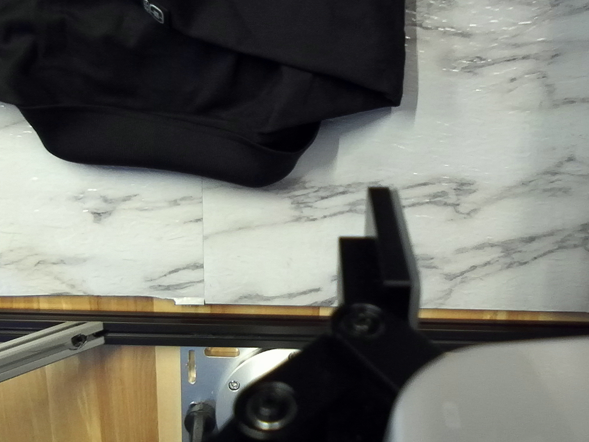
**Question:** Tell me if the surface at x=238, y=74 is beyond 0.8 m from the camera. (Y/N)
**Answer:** N.

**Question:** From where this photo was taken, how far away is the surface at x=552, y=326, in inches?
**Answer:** About 19.4 in.

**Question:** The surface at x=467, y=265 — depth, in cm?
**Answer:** About 47.7 cm.

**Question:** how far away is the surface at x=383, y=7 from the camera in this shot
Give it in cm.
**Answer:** About 40.5 cm.

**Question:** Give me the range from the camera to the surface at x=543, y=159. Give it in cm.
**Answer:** About 45.1 cm.

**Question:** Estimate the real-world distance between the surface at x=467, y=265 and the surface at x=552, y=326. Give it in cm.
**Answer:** About 9.0 cm.

